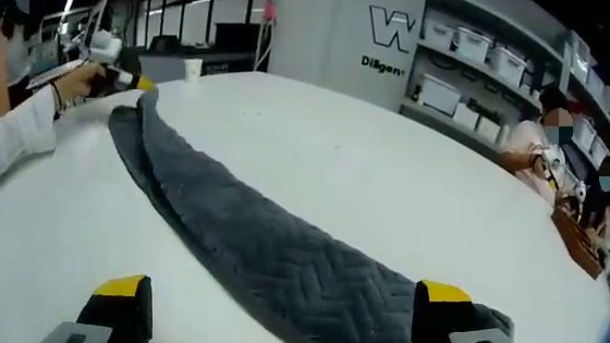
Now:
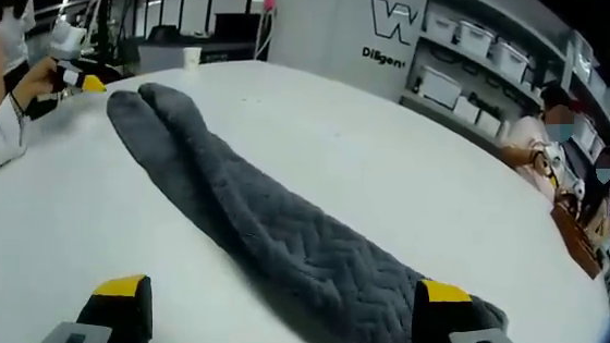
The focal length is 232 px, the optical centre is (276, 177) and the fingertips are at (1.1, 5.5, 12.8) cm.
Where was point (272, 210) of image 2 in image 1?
[278, 240]
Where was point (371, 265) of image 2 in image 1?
[384, 289]
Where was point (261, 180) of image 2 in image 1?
[263, 205]
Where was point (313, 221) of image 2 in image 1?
[321, 248]
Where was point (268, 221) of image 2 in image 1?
[270, 249]
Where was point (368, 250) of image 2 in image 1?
[379, 274]
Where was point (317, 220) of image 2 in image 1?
[326, 247]
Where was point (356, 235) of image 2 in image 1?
[367, 260]
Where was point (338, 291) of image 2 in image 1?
[338, 307]
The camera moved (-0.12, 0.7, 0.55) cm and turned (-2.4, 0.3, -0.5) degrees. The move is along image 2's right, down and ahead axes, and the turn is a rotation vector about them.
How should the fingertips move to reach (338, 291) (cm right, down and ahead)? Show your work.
In image 1: (338, 307)
Lens distortion: too large to triangulate
Depth ≈ 14.2 cm
Right of the camera ≈ 4.2 cm
Down from the camera ≈ 7.8 cm
Offset = (right, down, depth) - fingertips = (4.2, 7.8, 14.2) - (1.1, 5.5, 12.8) = (3.1, 2.3, 1.4) cm
Would the fingertips close on that exact spot? no
